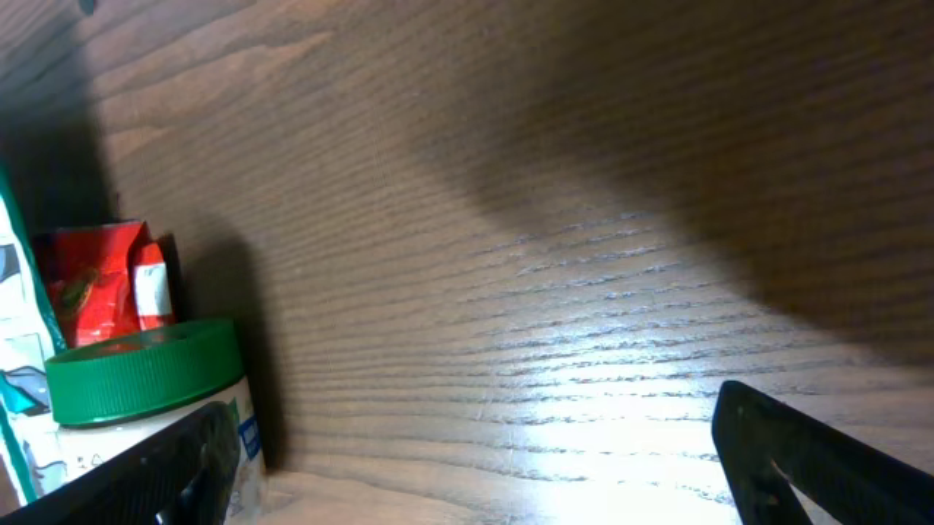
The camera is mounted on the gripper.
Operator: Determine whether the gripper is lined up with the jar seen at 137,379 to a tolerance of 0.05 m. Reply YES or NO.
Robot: NO
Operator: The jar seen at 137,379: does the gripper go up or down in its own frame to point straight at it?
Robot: down
